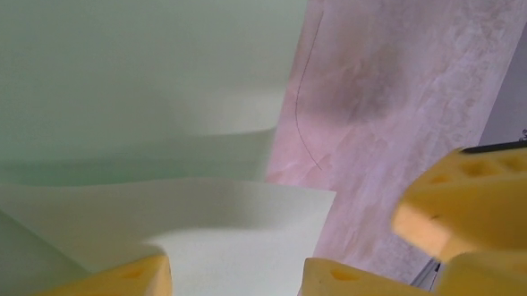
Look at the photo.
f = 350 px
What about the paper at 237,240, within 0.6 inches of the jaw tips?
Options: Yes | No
No
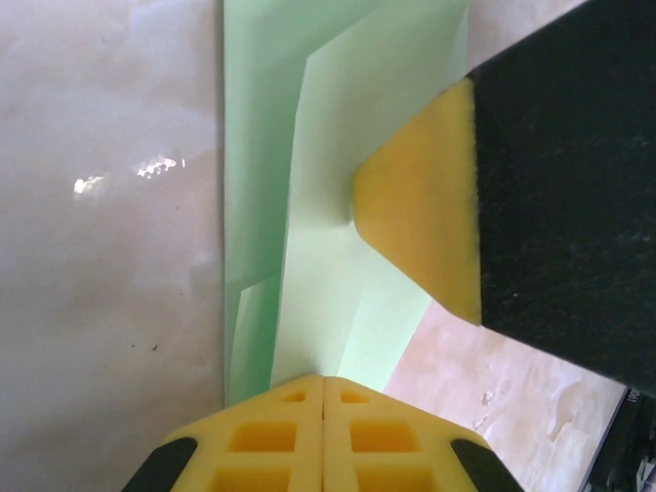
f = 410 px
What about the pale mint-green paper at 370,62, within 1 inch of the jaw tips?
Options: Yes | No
No
